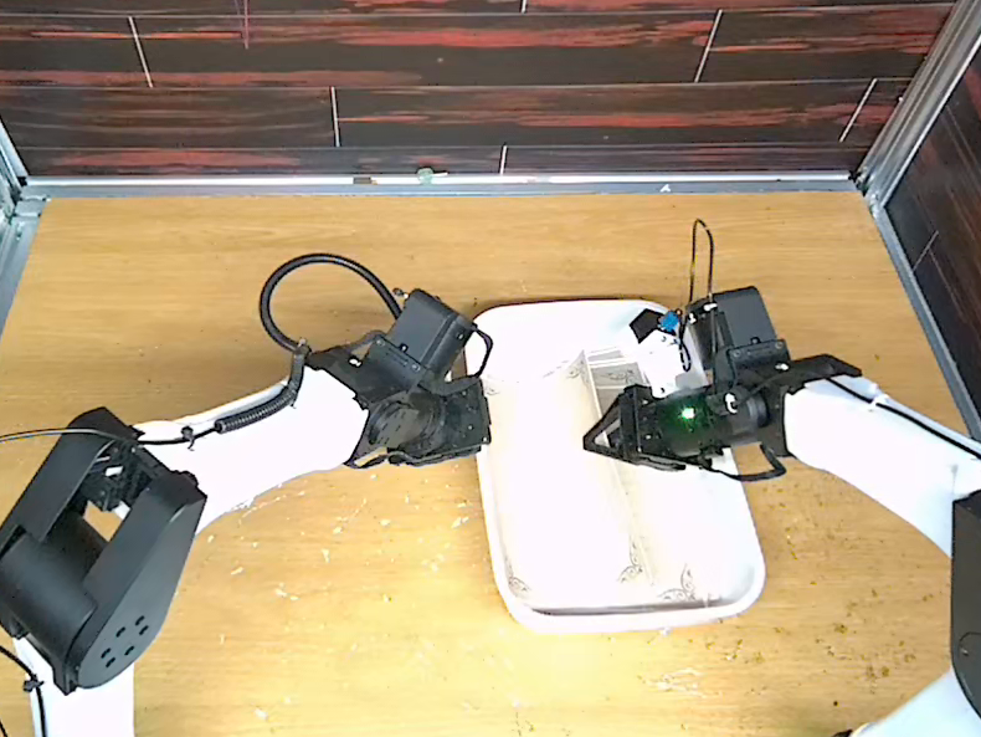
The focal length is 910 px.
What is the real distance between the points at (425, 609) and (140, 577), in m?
0.464
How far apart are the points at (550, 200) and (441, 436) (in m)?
0.513
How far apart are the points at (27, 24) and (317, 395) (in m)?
0.676
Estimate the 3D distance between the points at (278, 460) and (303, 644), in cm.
35.5
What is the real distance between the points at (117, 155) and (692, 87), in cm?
74.8
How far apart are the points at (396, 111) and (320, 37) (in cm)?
15.0
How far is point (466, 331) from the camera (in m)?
0.748
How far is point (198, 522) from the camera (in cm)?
49.6
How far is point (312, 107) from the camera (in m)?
1.159
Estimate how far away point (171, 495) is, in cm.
48.6
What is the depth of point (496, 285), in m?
1.121
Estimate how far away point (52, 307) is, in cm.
111.3
